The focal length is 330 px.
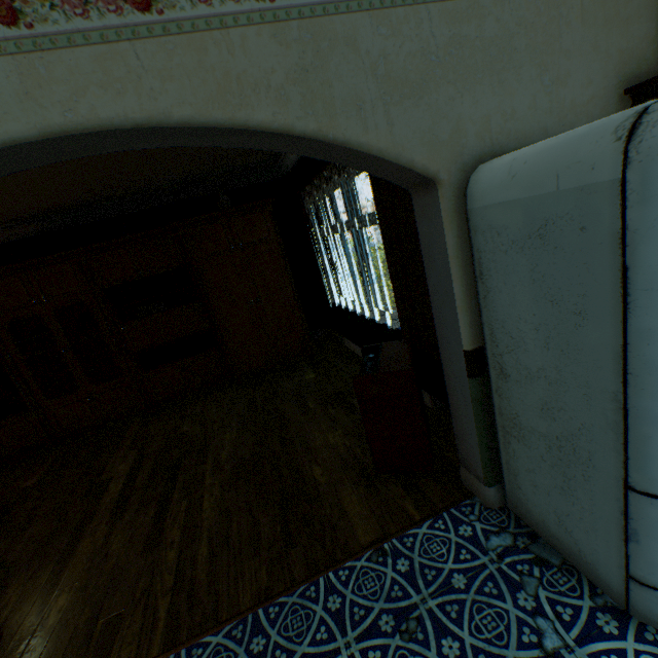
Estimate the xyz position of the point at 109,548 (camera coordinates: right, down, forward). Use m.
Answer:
(-1.79, 1.79, 2.68)

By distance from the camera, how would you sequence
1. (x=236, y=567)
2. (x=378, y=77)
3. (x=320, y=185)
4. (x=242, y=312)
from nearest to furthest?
(x=378, y=77) → (x=236, y=567) → (x=320, y=185) → (x=242, y=312)

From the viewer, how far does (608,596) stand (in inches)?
61.1

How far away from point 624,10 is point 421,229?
4.80 feet

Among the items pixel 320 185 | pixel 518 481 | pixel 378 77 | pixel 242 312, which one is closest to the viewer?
pixel 378 77

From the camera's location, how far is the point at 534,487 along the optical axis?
5.91 feet

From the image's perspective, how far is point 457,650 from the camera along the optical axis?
151 centimetres

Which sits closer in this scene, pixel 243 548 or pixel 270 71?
pixel 270 71

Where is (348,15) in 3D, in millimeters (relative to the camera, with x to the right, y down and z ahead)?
(76, -1248, 1312)

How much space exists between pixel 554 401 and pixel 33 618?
11.6 ft

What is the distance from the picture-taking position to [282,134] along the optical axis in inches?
53.4

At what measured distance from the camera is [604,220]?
3.44 feet

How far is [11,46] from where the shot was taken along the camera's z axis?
1.05 meters

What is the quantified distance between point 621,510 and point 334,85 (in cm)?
209

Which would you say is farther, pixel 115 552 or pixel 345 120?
pixel 115 552

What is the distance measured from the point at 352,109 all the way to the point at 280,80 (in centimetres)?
31

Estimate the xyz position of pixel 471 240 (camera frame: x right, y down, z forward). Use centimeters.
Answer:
(71, -44, 163)

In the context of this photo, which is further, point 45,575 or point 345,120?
point 45,575

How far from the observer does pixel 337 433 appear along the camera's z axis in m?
3.35

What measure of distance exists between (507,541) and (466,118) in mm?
2286

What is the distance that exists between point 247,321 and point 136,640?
379 cm

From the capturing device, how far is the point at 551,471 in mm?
1634

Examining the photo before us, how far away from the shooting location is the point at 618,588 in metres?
1.48
